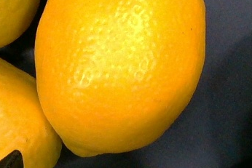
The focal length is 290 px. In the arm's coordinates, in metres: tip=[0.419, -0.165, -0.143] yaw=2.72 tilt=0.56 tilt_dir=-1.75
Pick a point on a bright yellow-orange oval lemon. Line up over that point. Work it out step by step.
Bright yellow-orange oval lemon: at (118, 44)
Going straight down, the gripper lands at: (142, 157)
Offset right in the picture ~ -0.006 m
Offset up in the picture ~ 0.038 m
Picture right, in the arm's axes = (cos(yaw), sin(yaw)) = (cos(2.72), sin(2.72)) = (-0.912, 0.409)
Picture up, in the arm's axes = (-sin(yaw), cos(yaw)) = (-0.409, -0.912)
Move = offset right * picture right + offset up * picture up = -0.006 * (-0.912, 0.409) + 0.038 * (-0.409, -0.912) = (-0.010, -0.037) m
Target = tip + move = (0.419, -0.165) + (-0.010, -0.037) = (0.409, -0.202) m
Distance to move = sqrt((-0.010)**2 + (-0.037)**2) = 0.038 m
Already lined up (within 0.02 m)? 0.038 >= 0.02, so no
